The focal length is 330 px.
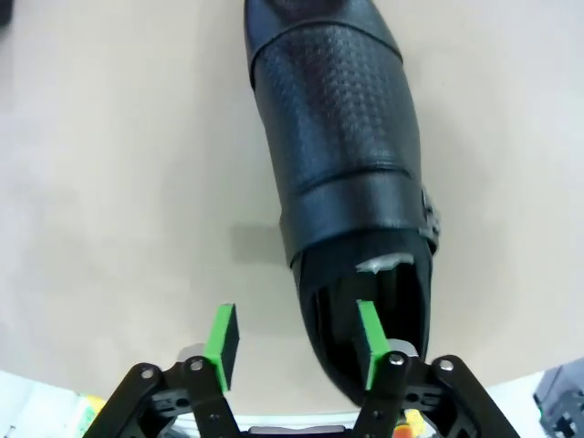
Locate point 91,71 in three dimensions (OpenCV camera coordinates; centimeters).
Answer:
(-14.0, -10.8, 18.4)

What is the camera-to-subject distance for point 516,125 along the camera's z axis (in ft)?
0.620

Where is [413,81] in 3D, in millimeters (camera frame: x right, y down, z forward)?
(76, -90, 184)

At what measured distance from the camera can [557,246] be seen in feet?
0.728

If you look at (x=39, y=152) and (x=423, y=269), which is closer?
(x=423, y=269)

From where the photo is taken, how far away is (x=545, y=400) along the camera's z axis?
0.433m

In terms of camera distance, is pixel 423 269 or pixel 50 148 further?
pixel 50 148

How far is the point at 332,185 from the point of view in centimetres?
13.0

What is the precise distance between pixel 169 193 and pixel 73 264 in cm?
12.0

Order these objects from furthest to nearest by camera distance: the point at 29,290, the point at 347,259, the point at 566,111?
1. the point at 29,290
2. the point at 566,111
3. the point at 347,259

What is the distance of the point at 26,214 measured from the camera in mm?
225

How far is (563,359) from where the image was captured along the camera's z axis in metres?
0.274

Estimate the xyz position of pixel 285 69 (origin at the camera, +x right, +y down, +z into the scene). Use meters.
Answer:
(-0.003, -0.073, 0.143)

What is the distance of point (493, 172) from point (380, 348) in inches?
6.72

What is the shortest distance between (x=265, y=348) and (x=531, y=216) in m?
0.243

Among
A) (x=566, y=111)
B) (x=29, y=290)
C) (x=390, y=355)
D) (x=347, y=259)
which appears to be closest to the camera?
(x=390, y=355)

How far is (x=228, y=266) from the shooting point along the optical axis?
235 mm

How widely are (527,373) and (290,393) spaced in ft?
0.882

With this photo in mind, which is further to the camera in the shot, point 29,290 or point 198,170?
point 29,290

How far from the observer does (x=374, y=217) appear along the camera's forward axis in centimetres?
12.4

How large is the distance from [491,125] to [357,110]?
0.123 metres

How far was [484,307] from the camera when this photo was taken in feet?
0.802

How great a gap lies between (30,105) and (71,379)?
0.305 meters
